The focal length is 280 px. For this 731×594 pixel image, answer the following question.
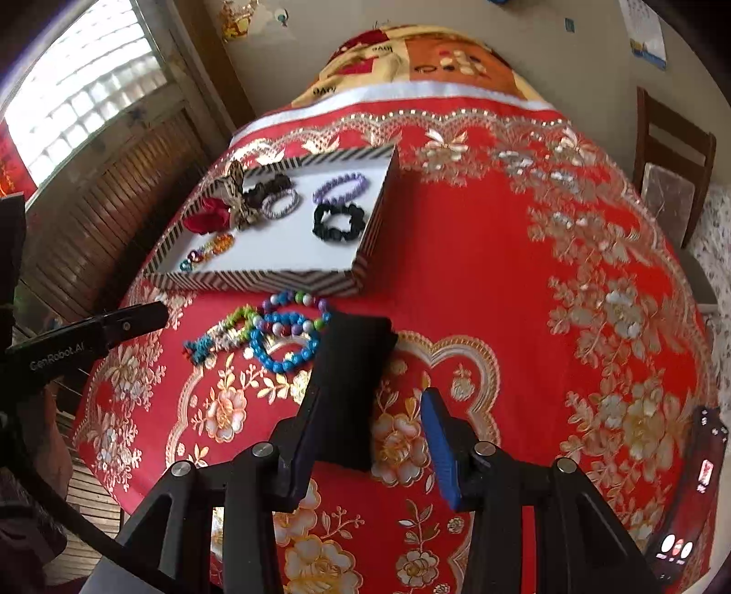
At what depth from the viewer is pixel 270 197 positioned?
1.190ft

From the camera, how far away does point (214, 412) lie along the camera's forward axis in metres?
0.216

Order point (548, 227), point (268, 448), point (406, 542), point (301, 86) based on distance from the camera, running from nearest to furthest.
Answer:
point (268, 448) → point (406, 542) → point (548, 227) → point (301, 86)

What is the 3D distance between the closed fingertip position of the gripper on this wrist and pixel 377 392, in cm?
6.8

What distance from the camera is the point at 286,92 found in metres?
0.651

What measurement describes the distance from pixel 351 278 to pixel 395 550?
0.656 feet

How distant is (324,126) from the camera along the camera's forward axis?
1.392 ft

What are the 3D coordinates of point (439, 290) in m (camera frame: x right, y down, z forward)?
(0.060, -0.028, 0.229)

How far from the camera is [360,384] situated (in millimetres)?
175

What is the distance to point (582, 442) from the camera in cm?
14.2

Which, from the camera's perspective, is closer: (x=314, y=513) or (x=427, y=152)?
(x=314, y=513)

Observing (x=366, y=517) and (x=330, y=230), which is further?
(x=330, y=230)

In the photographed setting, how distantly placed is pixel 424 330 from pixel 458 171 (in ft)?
0.795

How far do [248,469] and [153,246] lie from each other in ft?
2.345

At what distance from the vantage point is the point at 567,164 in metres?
0.291

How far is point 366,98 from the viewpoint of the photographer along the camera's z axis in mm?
405

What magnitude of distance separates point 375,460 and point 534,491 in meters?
0.127

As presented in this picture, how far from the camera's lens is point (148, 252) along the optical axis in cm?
51.4

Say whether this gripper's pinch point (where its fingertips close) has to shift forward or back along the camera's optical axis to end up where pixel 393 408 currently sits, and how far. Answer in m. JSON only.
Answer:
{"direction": "forward", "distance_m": 0.060}

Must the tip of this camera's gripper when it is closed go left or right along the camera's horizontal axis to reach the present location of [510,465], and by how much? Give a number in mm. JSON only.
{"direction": "right", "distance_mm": 40}

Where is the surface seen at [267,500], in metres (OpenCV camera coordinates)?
(-0.028, 0.049, 0.063)

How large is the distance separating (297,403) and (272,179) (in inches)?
13.89

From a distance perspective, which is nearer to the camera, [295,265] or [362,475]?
[362,475]

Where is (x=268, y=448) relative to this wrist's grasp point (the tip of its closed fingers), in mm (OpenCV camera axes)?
(-32, 2, -52)

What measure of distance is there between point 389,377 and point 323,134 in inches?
17.60

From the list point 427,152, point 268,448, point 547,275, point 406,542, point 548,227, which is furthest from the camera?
point 427,152

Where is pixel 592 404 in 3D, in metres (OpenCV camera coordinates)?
(0.165, 0.058, 0.152)
